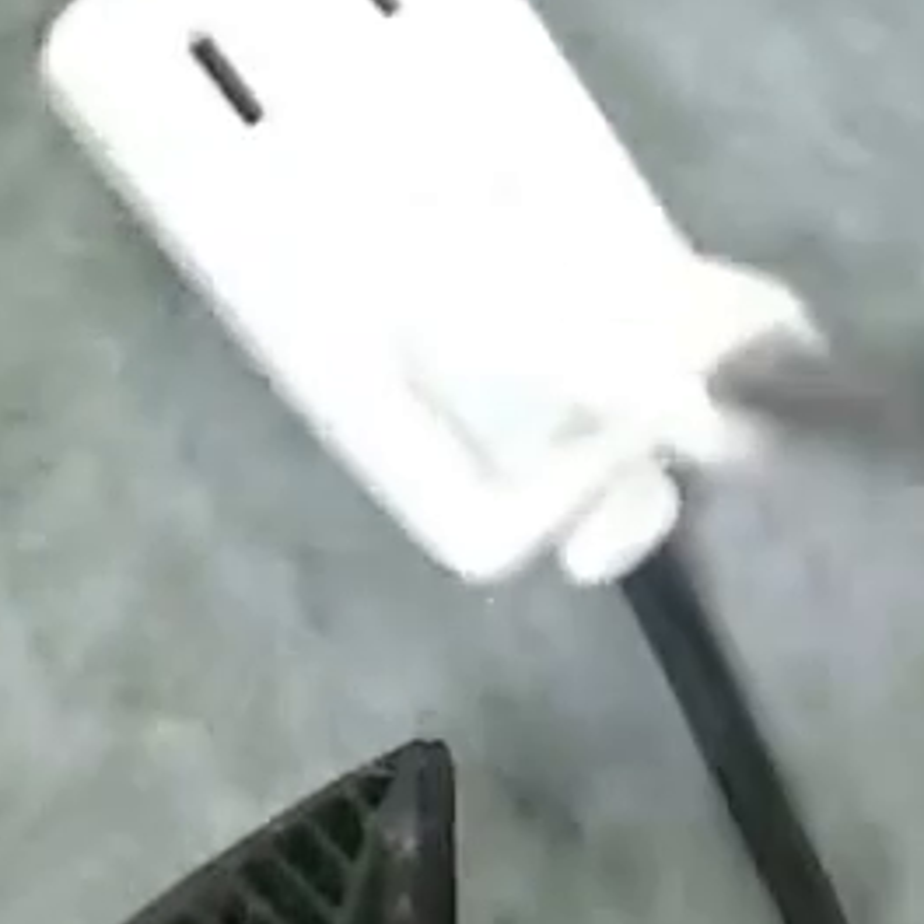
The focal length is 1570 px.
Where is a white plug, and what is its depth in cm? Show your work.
Position in the image: (313, 78)
Endpoints: (261, 359), (586, 93)
Size in the image = √((586 − 261)² + (359 − 93)²) = 420 px
Actual size ≈ 3.0 cm
Depth = focal length × actual size ÷ size in the image = 1570 × 3.0 ÷ 420 = 11.2 cm
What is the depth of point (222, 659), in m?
0.132
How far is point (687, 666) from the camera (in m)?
0.140
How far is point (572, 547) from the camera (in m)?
0.126
